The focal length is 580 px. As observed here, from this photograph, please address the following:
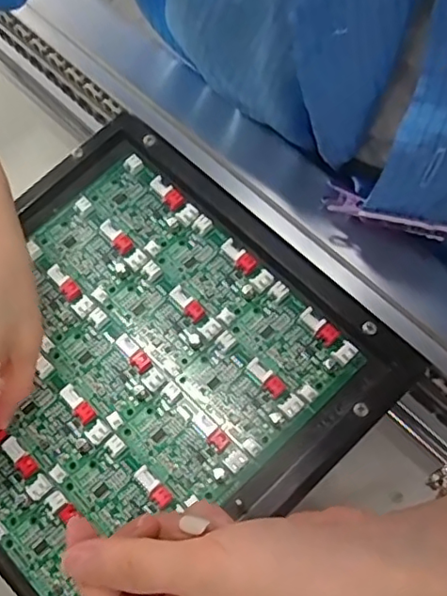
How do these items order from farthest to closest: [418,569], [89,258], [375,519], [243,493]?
[89,258], [243,493], [375,519], [418,569]

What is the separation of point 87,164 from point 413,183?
197 mm

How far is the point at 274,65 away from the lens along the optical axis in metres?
0.258

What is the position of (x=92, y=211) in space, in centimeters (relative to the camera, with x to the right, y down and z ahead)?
(-7.9, -4.9, 34.9)

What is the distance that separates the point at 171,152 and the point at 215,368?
13.6 cm

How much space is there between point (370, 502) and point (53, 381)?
21.8 cm

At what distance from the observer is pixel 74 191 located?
0.358 m

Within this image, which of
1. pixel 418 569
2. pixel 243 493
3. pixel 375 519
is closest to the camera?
pixel 418 569

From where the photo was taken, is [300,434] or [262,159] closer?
[300,434]

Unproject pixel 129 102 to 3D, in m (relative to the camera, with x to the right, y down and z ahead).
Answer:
(-0.062, -0.124, 0.387)

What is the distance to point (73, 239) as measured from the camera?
0.344 m

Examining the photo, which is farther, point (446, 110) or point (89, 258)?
point (89, 258)

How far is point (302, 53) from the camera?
241 mm

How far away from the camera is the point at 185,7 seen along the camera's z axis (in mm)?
277

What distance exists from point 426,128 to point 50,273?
0.208m

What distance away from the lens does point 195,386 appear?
0.304 m

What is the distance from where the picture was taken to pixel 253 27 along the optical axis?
260mm

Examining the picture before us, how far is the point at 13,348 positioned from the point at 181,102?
0.211 metres

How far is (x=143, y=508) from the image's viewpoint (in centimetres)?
27.8

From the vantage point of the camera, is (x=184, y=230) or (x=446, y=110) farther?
(x=184, y=230)

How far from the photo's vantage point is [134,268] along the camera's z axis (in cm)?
33.3

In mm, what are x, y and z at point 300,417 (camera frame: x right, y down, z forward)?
(39, 63, 295)

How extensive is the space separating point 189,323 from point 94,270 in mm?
65
